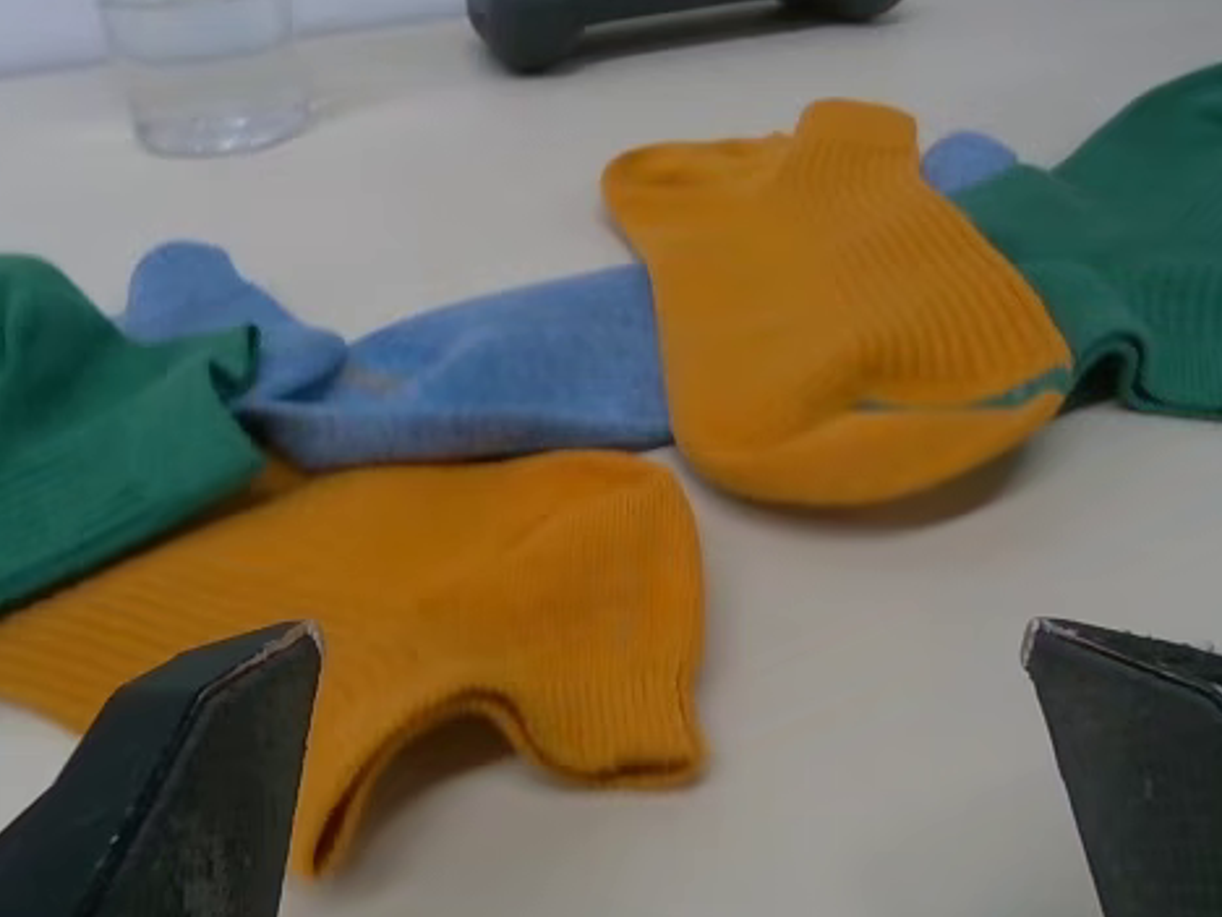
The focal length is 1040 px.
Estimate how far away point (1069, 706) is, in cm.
9.2
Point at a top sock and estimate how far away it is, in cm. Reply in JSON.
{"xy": [1173, 241], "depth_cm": 25.9}
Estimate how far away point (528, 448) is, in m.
0.20
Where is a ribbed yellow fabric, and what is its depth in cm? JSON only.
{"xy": [855, 353], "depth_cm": 21.4}
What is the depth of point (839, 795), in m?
0.14
